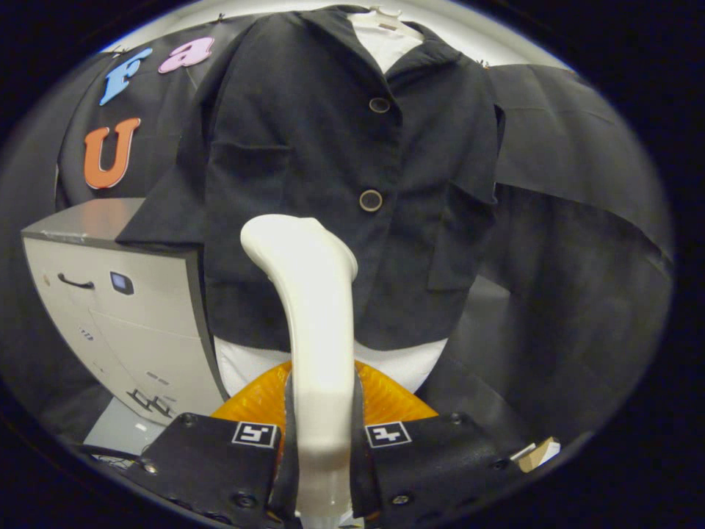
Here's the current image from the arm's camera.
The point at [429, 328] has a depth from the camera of 30.3 cm.
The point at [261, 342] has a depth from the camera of 23.8 cm.
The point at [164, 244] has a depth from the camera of 20.2 cm.
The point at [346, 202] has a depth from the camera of 22.8 cm.
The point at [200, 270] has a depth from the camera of 23.3 cm.
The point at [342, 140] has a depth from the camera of 20.7 cm.
